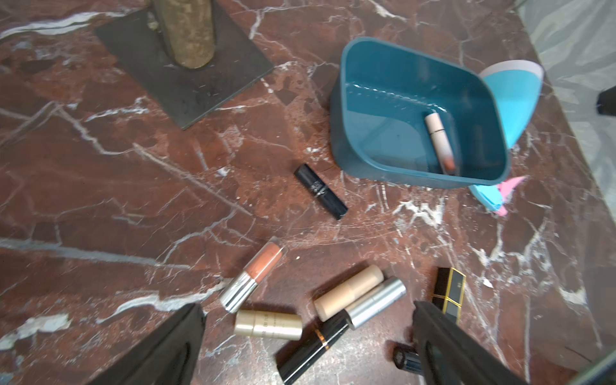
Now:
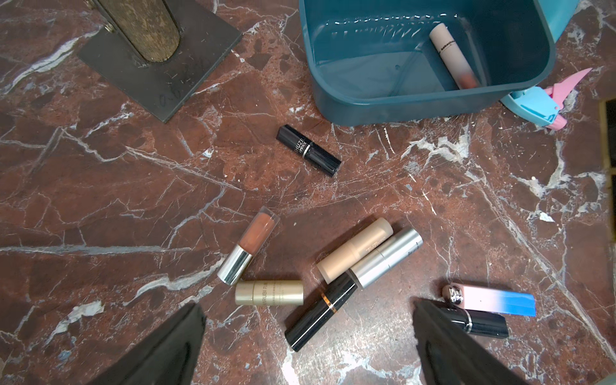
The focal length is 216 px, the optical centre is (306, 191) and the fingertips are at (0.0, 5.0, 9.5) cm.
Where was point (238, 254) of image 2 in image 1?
[243, 281]
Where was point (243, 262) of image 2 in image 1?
[247, 290]
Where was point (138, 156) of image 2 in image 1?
[146, 156]
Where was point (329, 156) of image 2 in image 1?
[339, 201]
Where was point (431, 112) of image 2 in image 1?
[419, 183]
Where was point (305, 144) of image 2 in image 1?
[321, 186]
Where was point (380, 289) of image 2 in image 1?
[364, 330]
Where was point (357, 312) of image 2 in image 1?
[343, 351]
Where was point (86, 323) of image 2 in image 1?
[42, 341]
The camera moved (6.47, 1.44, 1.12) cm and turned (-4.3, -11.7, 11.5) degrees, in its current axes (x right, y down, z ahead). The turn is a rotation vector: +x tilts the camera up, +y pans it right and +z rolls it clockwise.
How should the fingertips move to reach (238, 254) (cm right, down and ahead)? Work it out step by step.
Same point in image 1: (243, 281)
Lens distortion: small
Without the rotation = (243, 281) rotated by (4.3, 11.7, -11.5) degrees = (306, 266)
Parallax in x = 306 - 238 = 68 px
Pixels from centre = 306 - 306 = 0 px
Depth = (focal length * move right - pixels from centre * move ahead) / parallax = (216 * 6.47 - 0 * 1.12) / 68 = (1397.52 - 0) / 68 = 1397.52 / 68 = 20.6 cm
Right of the camera ≈ -6.5 cm
Down from the camera ≈ 5.6 cm
From the fingertips = (right, down, depth) - fingertips = (-6.5, 5.6, 20.6) - (0.0, 5.0, 9.5) = (-6.5, 0.6, 11.1) cm
Between the fingers? no
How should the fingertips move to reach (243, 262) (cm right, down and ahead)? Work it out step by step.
Same point in image 1: (247, 290)
Lens distortion: small
Without the rotation = (247, 290) rotated by (4.3, 11.7, -11.5) degrees = (311, 274)
Parallax in x = 311 - 243 = 68 px
Pixels from centre = 311 - 306 = 5 px
Depth = (focal length * move right - pixels from centre * move ahead) / parallax = (216 * 6.47 - 5 * 1.12) / 68 = (1397.52 - 5.6) / 68 = 1391.92 / 68 = 20.5 cm
Right of the camera ≈ -6.0 cm
Down from the camera ≈ 6.3 cm
From the fingertips = (right, down, depth) - fingertips = (-6.0, 6.3, 20.5) - (0.0, 5.0, 9.5) = (-6.0, 1.3, 11.0) cm
Between the fingers? no
